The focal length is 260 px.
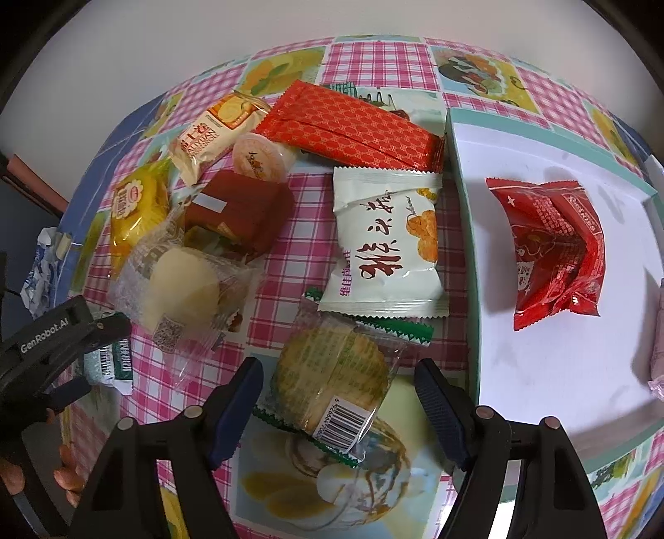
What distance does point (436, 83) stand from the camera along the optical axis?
0.591ft

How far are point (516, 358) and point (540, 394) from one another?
0.030 m

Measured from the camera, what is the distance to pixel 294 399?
0.106 metres

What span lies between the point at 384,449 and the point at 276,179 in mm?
171

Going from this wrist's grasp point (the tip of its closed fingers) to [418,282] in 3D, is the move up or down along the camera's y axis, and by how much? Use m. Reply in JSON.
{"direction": "up", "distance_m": 0.041}

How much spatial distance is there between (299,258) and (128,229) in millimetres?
138

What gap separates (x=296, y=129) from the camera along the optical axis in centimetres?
13.4

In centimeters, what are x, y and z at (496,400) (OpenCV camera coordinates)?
(8.4, 5.7, 10.6)

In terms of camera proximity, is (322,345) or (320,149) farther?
(320,149)

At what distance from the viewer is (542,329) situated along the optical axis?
110mm

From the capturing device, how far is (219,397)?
7.8 cm

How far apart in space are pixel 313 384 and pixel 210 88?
409 mm

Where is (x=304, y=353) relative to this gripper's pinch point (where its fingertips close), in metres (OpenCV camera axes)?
(-0.015, -0.009, -0.018)

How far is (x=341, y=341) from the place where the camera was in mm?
110

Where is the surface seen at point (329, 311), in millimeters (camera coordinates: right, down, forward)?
(-3, 10, 125)

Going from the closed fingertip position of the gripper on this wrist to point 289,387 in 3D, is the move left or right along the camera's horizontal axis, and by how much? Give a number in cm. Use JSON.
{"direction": "left", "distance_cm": 2.2}

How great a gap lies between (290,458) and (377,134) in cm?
19.9

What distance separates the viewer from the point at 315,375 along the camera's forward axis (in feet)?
0.353

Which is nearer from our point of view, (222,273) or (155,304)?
(155,304)

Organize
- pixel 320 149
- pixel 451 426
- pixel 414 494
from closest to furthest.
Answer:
pixel 451 426
pixel 414 494
pixel 320 149

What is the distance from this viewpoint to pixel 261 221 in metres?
0.137

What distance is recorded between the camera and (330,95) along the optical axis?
0.445 feet

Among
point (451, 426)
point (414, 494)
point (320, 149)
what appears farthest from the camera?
point (320, 149)

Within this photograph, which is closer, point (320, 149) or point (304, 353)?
point (304, 353)

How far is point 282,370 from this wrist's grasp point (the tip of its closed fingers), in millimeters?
31

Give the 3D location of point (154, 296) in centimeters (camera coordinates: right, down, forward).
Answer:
(-9.6, 0.2, 10.9)

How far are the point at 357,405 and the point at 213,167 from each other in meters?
0.221
